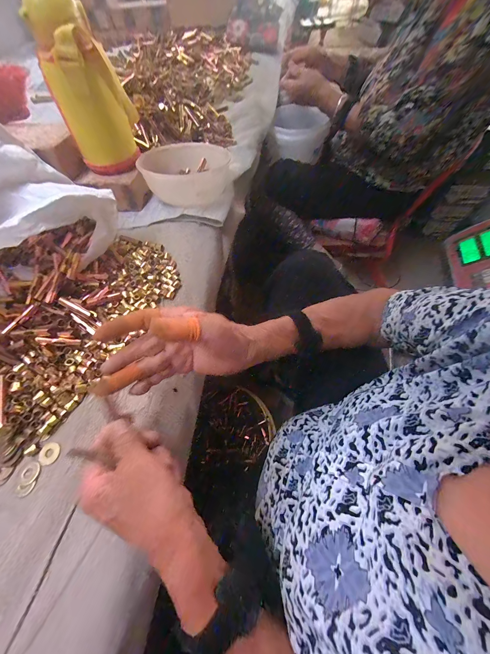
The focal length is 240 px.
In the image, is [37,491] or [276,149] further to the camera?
[276,149]

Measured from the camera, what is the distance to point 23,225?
266mm

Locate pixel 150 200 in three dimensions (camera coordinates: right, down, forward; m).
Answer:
(-0.167, -0.225, 0.427)

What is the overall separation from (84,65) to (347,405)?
1.743 feet

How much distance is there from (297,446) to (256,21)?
1017 mm

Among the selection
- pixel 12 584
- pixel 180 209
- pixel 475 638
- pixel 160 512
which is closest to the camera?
pixel 475 638

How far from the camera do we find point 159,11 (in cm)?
74.6

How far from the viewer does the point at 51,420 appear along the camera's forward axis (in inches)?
10.28

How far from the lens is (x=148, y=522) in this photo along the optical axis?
170 millimetres

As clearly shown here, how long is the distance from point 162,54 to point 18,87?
1.633ft

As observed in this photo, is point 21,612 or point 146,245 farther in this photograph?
point 146,245

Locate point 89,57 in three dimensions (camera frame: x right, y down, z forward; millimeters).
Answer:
(-194, -337, 301)

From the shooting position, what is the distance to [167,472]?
0.657 feet

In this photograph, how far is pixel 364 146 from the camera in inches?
24.53

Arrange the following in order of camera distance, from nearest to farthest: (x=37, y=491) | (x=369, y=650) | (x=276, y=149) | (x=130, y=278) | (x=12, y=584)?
(x=369, y=650) < (x=12, y=584) < (x=37, y=491) < (x=130, y=278) < (x=276, y=149)

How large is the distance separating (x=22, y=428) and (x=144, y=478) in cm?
16.9

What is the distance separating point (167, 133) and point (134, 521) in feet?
2.066

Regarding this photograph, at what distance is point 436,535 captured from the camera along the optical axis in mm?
139

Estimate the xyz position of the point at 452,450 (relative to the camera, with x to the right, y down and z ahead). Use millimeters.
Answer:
(137, 82, 159)

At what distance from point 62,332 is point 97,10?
3.774 ft

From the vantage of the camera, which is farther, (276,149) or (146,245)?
(276,149)

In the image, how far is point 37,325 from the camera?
289 mm

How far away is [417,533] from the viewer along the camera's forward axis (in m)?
0.149
